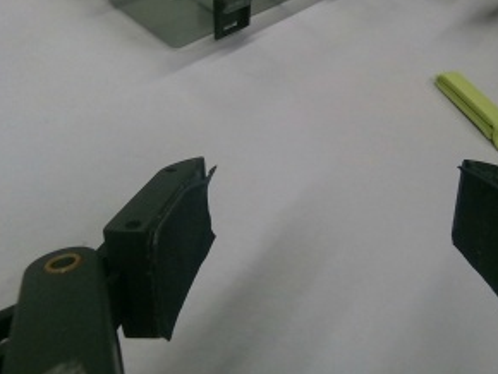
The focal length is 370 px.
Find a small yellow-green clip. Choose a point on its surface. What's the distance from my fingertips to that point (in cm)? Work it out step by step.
Where the fingertips would meet: pixel (327, 185), depth ≈ 11.2 cm
Small yellow-green clip: pixel (479, 108), depth ≈ 22.0 cm
Forward = object depth − fingertip depth = 22.0 − 11.2 = 10.8 cm
Right of the fingertips ≈ 10.0 cm
Down from the fingertips ≈ -4.3 cm
Distance = √(forward² + right² + down²) = √(10.8² + 10.0² + (-4.3)²) = 15.3 cm
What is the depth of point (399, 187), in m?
0.19
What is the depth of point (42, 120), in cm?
16.6
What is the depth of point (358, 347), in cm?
13.7
